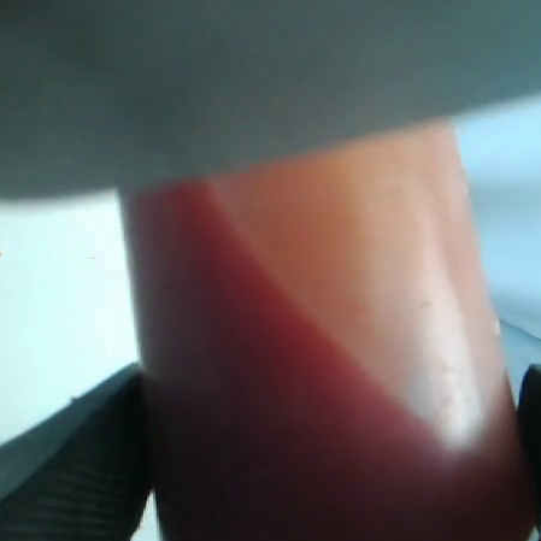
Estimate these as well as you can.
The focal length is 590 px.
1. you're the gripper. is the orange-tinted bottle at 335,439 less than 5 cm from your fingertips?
Yes
